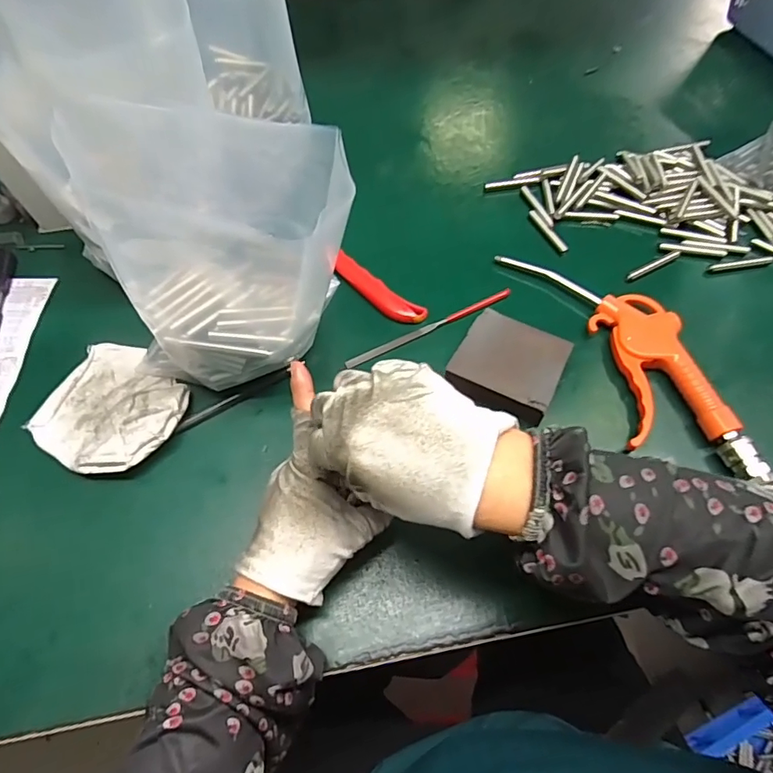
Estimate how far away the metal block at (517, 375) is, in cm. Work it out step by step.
Edge pixels: (456, 348), (554, 394)
True size: about 8.5 cm
Apparent size = sqrt((554 - 456)^2 + (394 - 348)^2) = 108 px
Focal length: about 500 px
Distance = focal length * true size / apparent size = 500 * 8.5 / 108 = 39.4 cm
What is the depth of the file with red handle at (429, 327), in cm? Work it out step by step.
Edge pixels: (344, 367), (510, 292)
True size: about 15.7 cm
Apparent size = sqrt((510 - 344)^2 + (367 - 292)^2) = 182 px
Distance = focal length * true size / apparent size = 500 * 15.7 / 182 = 43.1 cm
